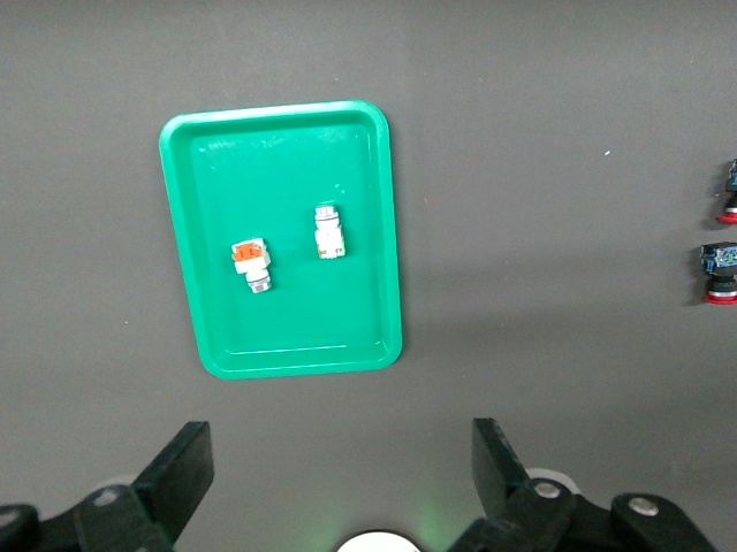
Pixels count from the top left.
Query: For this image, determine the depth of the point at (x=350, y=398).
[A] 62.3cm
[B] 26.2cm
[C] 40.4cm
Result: A
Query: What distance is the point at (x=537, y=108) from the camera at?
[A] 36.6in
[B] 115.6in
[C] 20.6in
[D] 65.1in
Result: C
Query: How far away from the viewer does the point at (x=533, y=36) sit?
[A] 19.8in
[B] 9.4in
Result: A
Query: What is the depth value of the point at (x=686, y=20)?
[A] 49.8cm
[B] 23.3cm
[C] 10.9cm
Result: A
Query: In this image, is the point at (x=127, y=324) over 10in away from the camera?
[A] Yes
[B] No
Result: A
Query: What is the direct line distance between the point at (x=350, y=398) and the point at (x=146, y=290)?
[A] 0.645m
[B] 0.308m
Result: B
